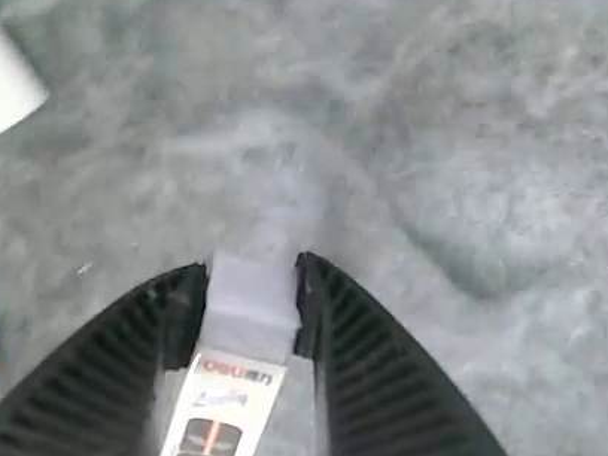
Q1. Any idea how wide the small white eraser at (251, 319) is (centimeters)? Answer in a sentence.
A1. The real-world width of the small white eraser at (251, 319) is close to 1.7 cm.

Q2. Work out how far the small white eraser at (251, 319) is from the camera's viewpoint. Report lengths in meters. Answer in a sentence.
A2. The camera sees the small white eraser at (251, 319) at a depth of 0.121 m.

